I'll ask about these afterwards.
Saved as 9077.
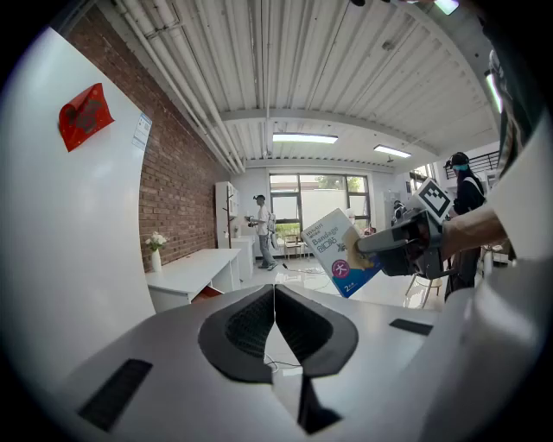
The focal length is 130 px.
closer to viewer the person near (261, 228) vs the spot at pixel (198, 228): spot at pixel (198, 228)
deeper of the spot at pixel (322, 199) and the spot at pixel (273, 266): spot at pixel (322, 199)
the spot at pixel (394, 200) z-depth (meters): 3.48
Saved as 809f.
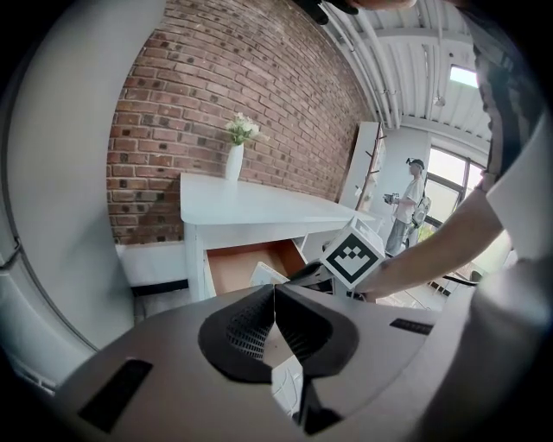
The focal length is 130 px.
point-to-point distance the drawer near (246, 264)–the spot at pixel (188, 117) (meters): 0.70
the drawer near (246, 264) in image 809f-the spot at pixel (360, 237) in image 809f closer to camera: spot at pixel (360, 237) in image 809f
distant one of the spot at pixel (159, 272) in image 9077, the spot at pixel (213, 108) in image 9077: spot at pixel (213, 108) in image 9077
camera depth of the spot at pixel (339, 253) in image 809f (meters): 0.16
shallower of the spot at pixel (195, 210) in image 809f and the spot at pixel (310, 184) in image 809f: spot at pixel (195, 210) in image 809f
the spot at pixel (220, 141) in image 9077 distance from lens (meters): 1.92
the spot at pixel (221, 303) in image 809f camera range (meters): 0.07
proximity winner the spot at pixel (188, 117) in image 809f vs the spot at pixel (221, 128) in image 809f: spot at pixel (188, 117) in image 809f
